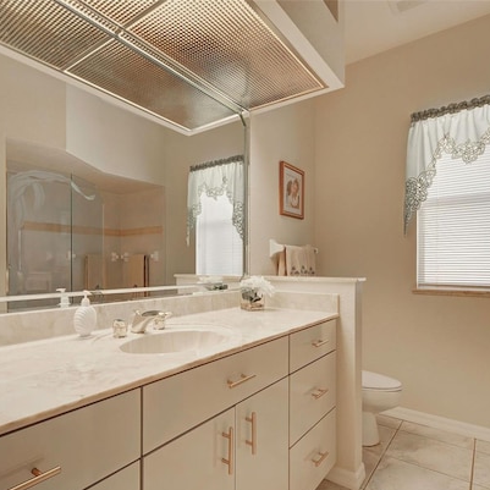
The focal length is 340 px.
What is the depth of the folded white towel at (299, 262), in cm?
228.9
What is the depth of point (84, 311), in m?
1.130
